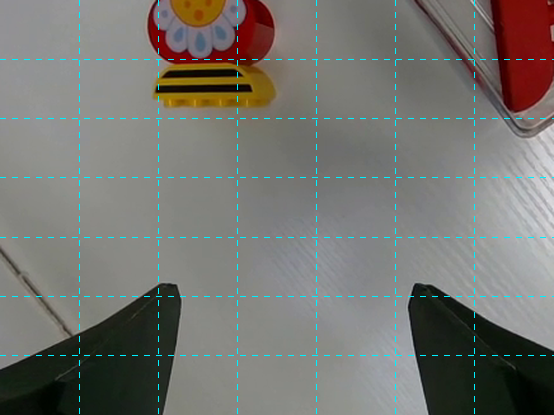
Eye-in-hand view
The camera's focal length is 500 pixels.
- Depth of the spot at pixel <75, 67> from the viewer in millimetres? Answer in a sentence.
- I'd say 337 mm.
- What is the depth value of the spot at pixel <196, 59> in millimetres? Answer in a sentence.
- I'd estimate 275 mm.
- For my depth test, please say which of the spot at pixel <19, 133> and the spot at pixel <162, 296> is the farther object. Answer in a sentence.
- The spot at pixel <19, 133> lies farther out.
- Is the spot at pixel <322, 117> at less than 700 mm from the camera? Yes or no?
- yes
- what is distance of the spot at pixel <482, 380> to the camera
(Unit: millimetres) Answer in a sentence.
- It's about 91 mm away.
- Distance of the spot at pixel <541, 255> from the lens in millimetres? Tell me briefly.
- About 265 mm.
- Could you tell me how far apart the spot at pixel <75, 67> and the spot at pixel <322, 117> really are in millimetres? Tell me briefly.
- Around 170 mm.
